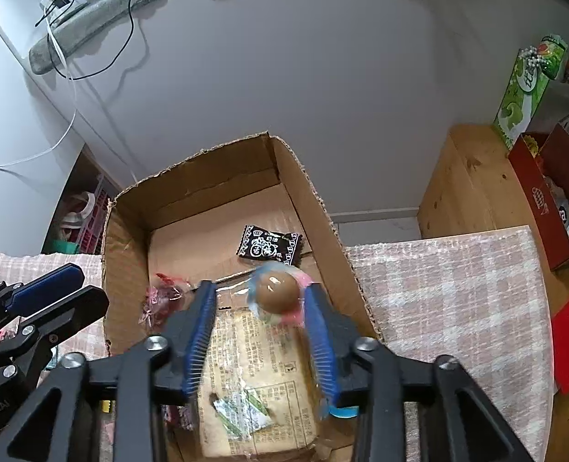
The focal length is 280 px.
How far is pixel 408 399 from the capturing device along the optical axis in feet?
0.222

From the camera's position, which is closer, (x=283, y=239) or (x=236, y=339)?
(x=236, y=339)

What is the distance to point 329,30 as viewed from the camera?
40.6 cm

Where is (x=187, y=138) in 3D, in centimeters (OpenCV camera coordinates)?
(-23.4, -22.5, 63.5)

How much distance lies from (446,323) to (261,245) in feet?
0.552

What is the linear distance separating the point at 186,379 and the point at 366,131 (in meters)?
0.663

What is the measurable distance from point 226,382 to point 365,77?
56.1cm

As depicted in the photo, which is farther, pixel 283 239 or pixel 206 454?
pixel 283 239

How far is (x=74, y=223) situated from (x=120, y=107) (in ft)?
1.201

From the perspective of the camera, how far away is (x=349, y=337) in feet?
0.280

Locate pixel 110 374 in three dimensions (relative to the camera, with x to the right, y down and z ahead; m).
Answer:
(-0.048, 0.042, 0.062)

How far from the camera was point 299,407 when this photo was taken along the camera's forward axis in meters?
0.151

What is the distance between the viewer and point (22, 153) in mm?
404

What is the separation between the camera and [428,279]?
212mm

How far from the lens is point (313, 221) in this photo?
20.9cm

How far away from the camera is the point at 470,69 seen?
44.1 centimetres

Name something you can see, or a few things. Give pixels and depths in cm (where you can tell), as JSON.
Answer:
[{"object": "red box", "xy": [559, 203]}, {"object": "red-wrapped sweet", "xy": [161, 300], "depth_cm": 19.6}, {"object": "clear pink-blue wrapper", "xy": [277, 292]}, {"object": "clear-wrapped bread slab", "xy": [260, 387]}, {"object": "green carton", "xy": [532, 84]}, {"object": "open cardboard box", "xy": [127, 249], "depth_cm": 23.0}]

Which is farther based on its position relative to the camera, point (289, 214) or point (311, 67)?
point (311, 67)
